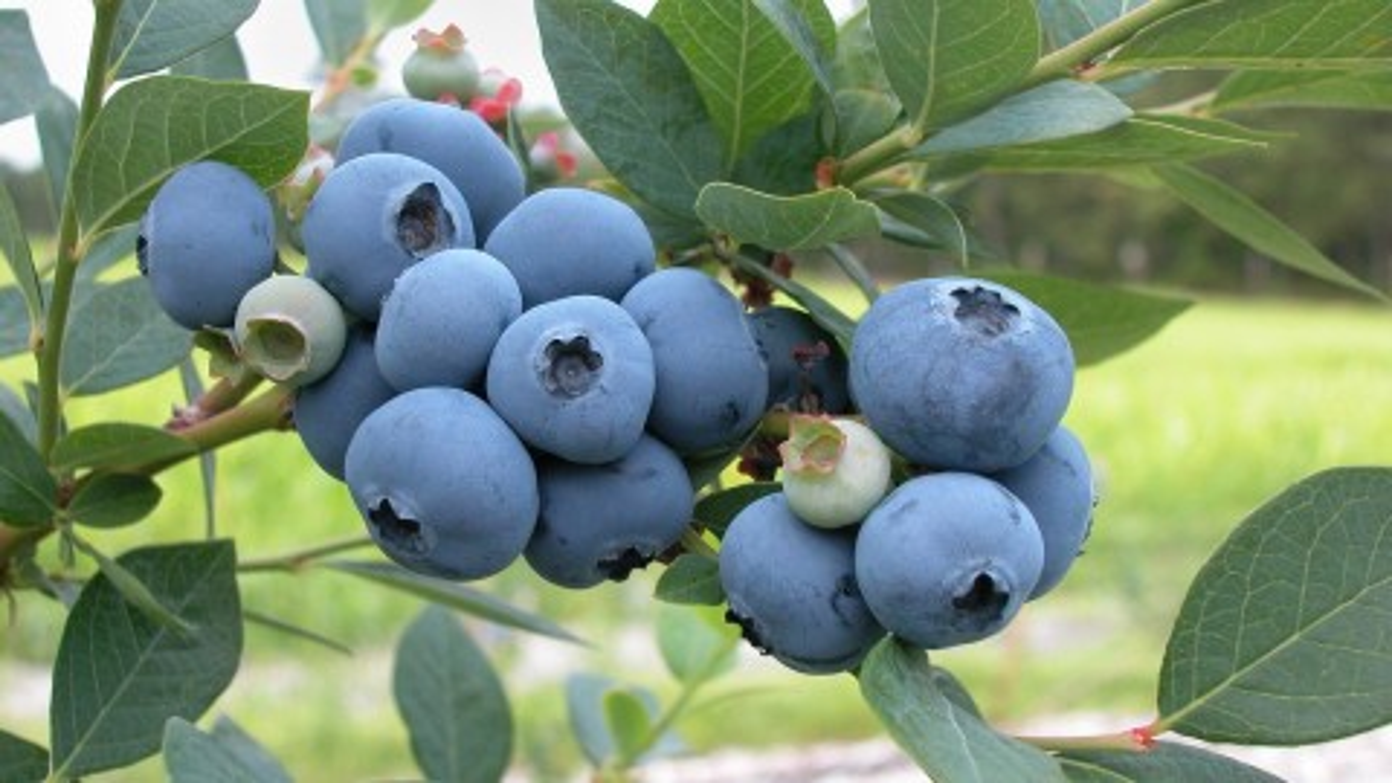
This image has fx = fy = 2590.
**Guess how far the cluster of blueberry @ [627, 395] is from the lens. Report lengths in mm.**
approximately 205 mm

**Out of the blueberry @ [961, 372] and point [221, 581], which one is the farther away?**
point [221, 581]

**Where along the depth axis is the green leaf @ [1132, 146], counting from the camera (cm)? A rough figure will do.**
approximately 23 cm

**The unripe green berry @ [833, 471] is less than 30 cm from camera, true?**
yes

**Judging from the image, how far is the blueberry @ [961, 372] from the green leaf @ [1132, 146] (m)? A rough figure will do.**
approximately 0.04 m

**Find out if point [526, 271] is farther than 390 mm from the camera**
no

